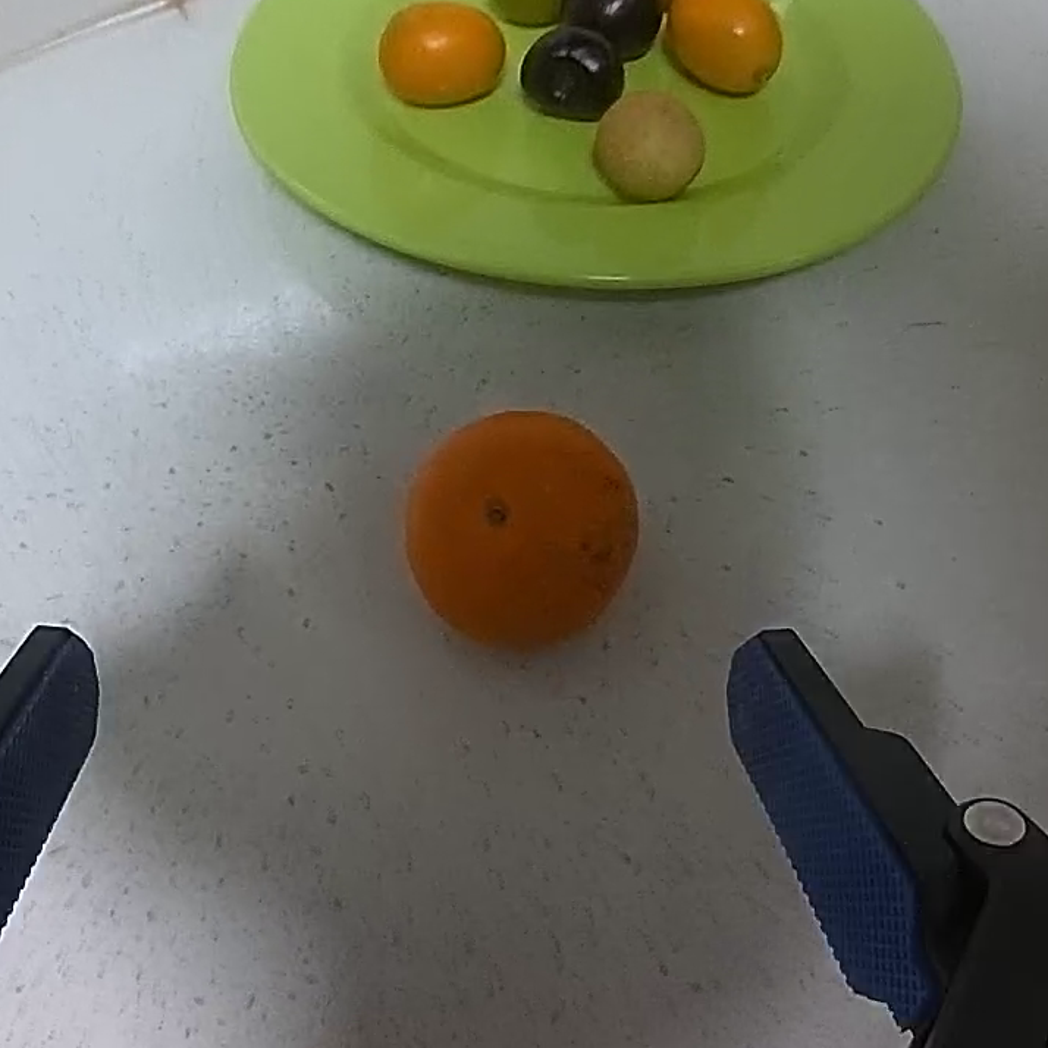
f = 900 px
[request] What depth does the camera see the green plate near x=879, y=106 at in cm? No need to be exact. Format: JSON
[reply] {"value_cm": 22}
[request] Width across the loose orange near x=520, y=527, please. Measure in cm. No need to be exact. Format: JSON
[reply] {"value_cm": 4}
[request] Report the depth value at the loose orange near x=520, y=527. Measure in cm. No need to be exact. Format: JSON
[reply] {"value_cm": 14}
